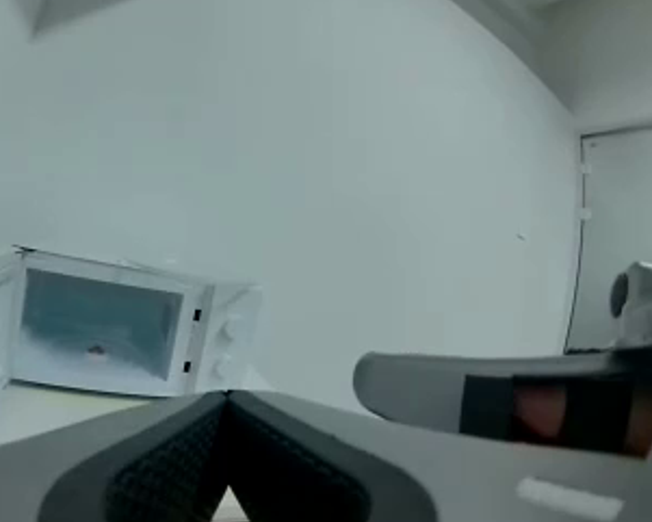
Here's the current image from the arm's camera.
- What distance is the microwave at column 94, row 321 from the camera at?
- about 64.5 centimeters
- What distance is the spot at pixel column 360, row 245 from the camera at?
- about 120.7 centimeters
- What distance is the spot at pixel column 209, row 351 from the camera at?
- about 55.0 centimeters
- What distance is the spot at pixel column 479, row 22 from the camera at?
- about 164.7 centimeters
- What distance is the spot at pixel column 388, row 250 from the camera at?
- about 128.4 centimeters
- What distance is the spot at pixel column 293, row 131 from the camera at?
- about 102.8 centimeters
